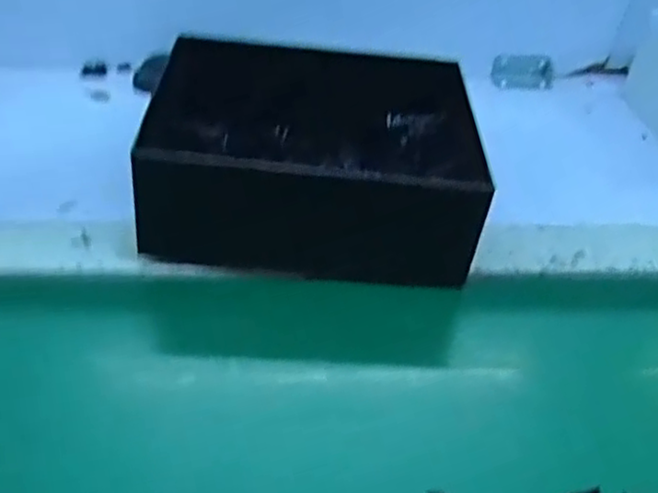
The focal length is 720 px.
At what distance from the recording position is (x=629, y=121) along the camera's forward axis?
27.73 inches

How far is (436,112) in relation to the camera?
0.596 m

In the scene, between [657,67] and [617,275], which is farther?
[657,67]

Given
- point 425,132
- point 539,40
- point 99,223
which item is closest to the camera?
point 99,223

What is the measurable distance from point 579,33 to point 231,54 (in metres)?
0.483

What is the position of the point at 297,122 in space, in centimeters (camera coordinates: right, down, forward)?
(-2.7, -10.5, 61.0)

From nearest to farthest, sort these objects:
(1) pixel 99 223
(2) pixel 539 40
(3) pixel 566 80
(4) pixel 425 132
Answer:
(1) pixel 99 223 → (4) pixel 425 132 → (3) pixel 566 80 → (2) pixel 539 40

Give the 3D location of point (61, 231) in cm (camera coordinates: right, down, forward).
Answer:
(-19.6, -1.1, 52.2)

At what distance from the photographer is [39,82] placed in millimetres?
682

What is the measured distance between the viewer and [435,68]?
598 millimetres

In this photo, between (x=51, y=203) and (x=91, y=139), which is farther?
(x=91, y=139)

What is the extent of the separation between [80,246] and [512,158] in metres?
0.436

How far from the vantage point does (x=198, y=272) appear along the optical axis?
0.506 metres

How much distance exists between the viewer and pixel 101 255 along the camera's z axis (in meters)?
0.504

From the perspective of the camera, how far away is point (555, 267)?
53.3 centimetres

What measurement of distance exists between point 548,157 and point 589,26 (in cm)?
24.0

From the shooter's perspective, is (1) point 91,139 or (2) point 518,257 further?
(1) point 91,139

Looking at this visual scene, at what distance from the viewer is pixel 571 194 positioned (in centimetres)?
69.2

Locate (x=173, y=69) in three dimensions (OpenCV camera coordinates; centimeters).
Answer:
(-11.8, -13.4, 54.1)

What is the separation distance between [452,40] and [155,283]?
61.1 cm

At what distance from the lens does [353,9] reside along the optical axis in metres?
0.956

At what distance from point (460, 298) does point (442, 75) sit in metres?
0.196

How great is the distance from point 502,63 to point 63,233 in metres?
0.472
